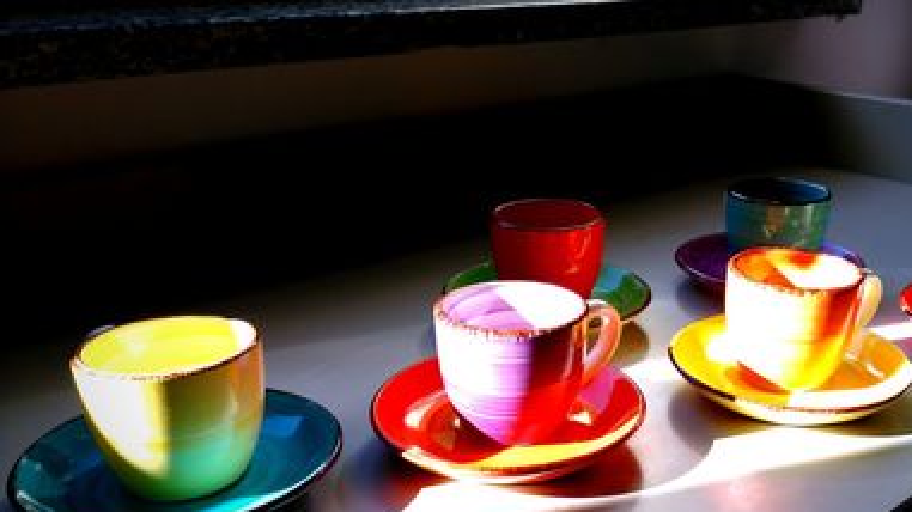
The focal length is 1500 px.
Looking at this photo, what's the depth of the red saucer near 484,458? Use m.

0.66

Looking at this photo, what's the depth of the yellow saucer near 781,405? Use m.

0.71

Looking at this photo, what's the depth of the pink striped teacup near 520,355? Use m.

0.63

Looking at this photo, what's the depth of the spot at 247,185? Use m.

0.93

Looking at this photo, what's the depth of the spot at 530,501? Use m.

0.65

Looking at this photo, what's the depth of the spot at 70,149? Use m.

0.91

